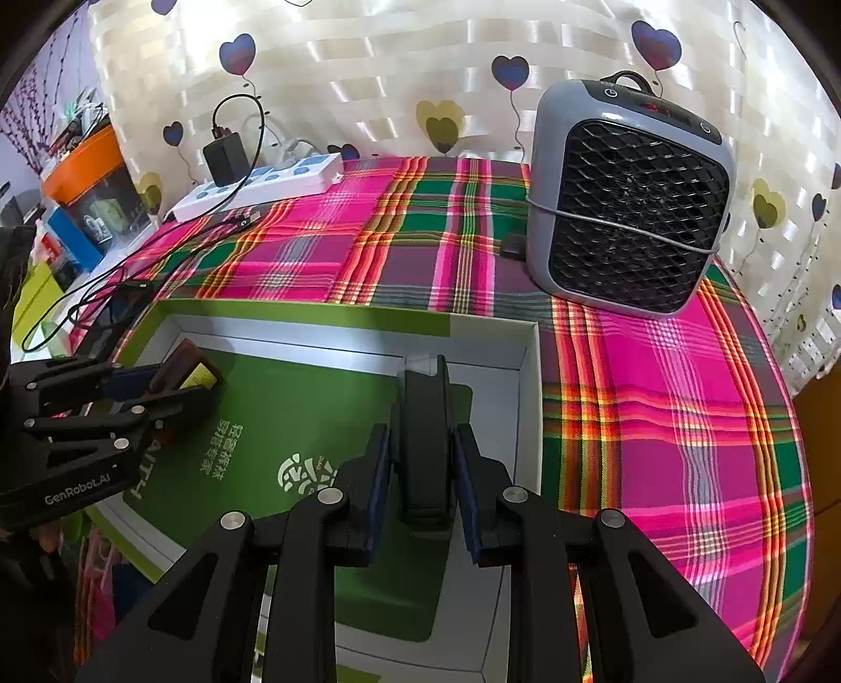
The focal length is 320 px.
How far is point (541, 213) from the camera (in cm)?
14.7
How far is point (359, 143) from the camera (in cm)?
36.0
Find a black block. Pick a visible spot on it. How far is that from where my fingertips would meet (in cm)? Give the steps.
Where the fingertips would meet: at (420, 441), depth ~ 12.9 cm
Black block: at (423, 437), depth ~ 10.5 cm
Forward = object depth - fingertip depth = 10.5 - 12.9 = -2.4 cm
Right of the fingertips ~ 0.1 cm
Down from the fingertips ~ -0.8 cm
Distance = sqrt(forward**2 + right**2 + down**2) = sqrt((-2.4)**2 + 0.1**2 + (-0.8)**2) = 2.5 cm
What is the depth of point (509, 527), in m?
0.070
